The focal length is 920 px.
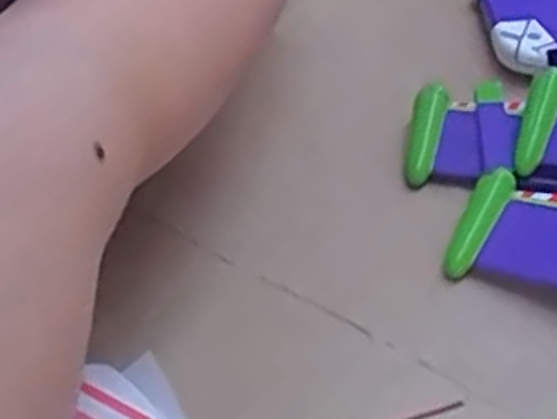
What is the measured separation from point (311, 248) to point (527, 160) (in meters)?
0.079

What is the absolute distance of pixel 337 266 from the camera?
294 millimetres

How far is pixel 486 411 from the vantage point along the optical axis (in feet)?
0.817

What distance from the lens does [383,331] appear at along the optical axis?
0.887ft

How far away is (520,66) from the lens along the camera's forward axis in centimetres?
35.1

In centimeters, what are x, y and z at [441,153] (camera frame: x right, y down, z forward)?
(5.8, -2.0, 32.2)

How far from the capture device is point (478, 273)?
281 mm

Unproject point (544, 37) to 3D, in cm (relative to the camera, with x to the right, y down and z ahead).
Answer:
(10.4, -6.7, 35.4)

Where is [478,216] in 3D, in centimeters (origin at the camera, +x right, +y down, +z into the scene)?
(6.4, 0.2, 29.2)

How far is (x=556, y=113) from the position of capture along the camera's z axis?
31.3 centimetres

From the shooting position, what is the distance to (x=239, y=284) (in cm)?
29.4

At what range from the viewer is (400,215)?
31.2 centimetres

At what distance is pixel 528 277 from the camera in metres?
0.276
